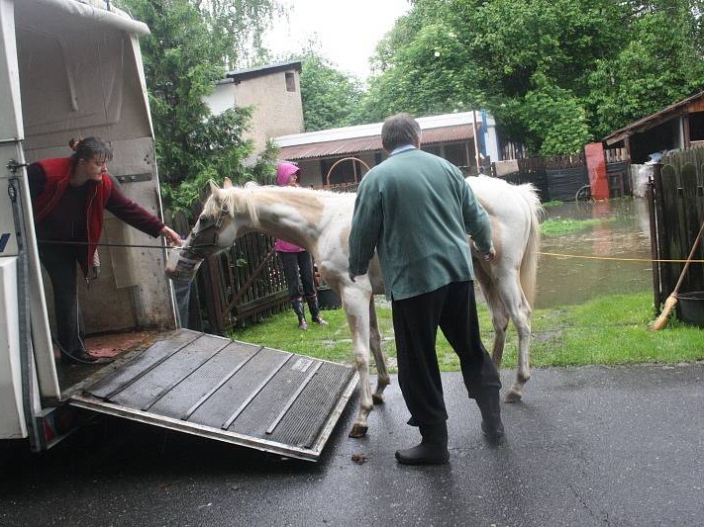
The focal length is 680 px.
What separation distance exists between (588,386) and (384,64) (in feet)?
142

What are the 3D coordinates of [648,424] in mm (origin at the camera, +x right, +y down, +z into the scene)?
(1954, 1065, 4427)

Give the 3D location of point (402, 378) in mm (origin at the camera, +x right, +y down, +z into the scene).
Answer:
(307, 696, 4089)

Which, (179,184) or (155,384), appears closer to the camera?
(155,384)

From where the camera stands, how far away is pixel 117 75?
234 inches

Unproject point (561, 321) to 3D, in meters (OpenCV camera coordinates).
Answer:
(2.36, 0.66, 7.56)

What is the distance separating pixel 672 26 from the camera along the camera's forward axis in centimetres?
2958

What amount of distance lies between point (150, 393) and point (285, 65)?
2618cm

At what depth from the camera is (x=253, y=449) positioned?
4440 millimetres

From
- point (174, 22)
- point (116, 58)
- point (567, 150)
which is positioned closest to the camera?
point (116, 58)

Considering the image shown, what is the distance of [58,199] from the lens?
206 inches

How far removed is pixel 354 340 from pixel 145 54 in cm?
921

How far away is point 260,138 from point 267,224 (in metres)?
24.7

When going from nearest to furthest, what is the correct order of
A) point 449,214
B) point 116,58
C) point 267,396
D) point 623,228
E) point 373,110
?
1. point 449,214
2. point 267,396
3. point 116,58
4. point 623,228
5. point 373,110

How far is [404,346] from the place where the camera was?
408 centimetres

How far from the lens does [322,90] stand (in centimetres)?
3891

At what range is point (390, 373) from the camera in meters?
6.24

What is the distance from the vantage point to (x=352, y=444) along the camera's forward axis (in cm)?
466

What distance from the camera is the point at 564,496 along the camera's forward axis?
356 cm

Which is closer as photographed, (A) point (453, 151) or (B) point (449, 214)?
(B) point (449, 214)

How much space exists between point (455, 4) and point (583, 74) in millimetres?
6626

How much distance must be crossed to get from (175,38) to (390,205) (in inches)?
385

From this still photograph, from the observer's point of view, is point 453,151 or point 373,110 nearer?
point 453,151
